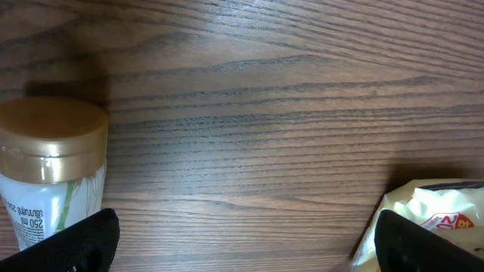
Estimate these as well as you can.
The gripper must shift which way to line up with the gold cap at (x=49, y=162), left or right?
It's left for the gold cap at (x=49, y=162).
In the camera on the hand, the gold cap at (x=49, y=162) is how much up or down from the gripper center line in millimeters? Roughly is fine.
Nudge it 13 mm up.
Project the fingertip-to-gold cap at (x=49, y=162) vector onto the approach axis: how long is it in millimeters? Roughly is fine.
Around 24 mm forward.
